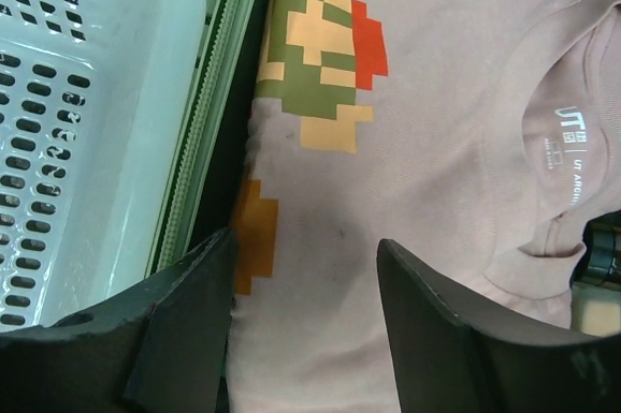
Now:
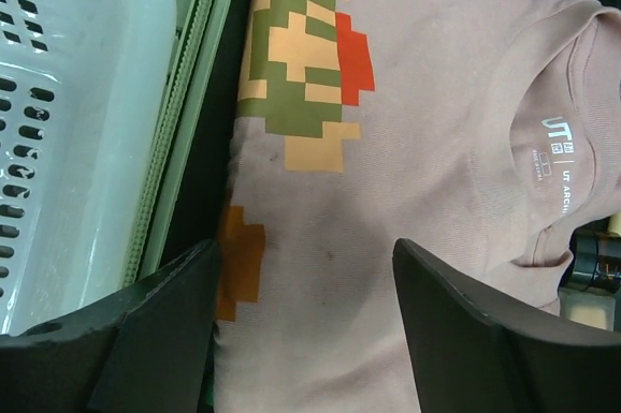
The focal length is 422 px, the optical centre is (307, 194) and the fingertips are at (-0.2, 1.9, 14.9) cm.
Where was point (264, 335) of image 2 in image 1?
[277, 309]
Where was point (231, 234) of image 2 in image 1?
[250, 208]
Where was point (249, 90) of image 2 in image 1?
[267, 72]
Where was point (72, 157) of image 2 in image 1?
[105, 139]
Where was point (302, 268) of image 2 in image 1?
[314, 243]
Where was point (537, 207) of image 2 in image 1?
[547, 195]
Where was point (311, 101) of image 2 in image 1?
[326, 84]
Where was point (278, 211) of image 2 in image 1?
[293, 187]
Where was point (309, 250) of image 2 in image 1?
[322, 226]
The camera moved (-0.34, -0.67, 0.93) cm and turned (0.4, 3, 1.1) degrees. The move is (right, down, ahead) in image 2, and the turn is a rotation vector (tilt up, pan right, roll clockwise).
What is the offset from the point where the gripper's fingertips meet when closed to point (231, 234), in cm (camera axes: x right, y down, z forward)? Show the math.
Same point in image 1: (250, 208)
Lens distortion: small
Corrected for the turn = (250, 208) rotated by (-0.4, -3, -1.1) degrees = (228, 212)
Shift in y = 212 - 234 = -22 px
Pixels from centre = 212 - 194 = 18 px
Depth = (focal length · move down - pixels from centre · move ahead) / shift = (422 · (-0.67) - 18 · 0.93) / (-22) = (-282.74 - 16.74) / (-22) = -299.48 / (-22) = 13.6 cm
Right of the camera = (x - centre x) · depth / focal length = (231 - 307) · 13.6 / 422 = -2.4 cm
Down from the camera = (y - centre y) · depth / focal length = (234 - 194) · 13.6 / 422 = 1.3 cm
Offset = (right, down, depth) - fingertips = (-2.4, 1.3, 13.6) - (-0.2, 1.9, 14.9) = (-2.2, -0.6, -1.3) cm
Between the fingers? maybe
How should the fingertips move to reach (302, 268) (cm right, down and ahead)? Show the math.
Same point in image 1: (314, 243)
Lens distortion: small
Corrected for the turn = (314, 243) rotated by (-0.4, -3, -1.1) degrees = (293, 246)
Shift in y = 246 - 268 = -22 px
Pixels from centre = 246 - 194 = 52 px
Depth = (focal length · move down - pixels from centre · move ahead) / shift = (422 · (-0.67) - 52 · 0.93) / (-22) = (-282.74 - 48.36) / (-22) = -331.1 / (-22) = 15.1 cm
Right of the camera = (x - centre x) · depth / focal length = (302 - 307) · 15.1 / 422 = -0.2 cm
Down from the camera = (y - centre y) · depth / focal length = (268 - 194) · 15.1 / 422 = 2.6 cm
Offset = (right, down, depth) - fingertips = (-0.2, 2.6, 15.1) - (-0.2, 1.9, 14.9) = (0.0, 0.7, 0.2) cm
Between the fingers? yes
